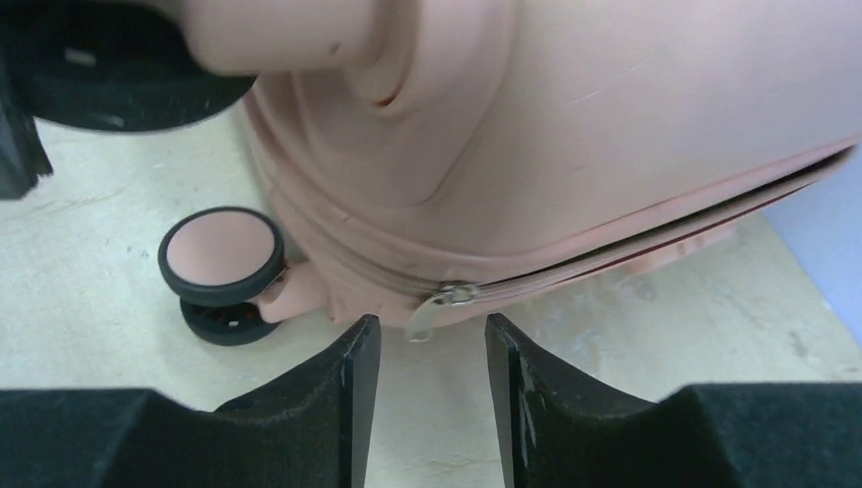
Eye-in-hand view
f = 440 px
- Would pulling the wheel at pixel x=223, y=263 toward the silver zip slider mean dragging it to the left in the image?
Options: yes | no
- no
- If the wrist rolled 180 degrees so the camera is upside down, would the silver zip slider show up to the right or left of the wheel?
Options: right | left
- left
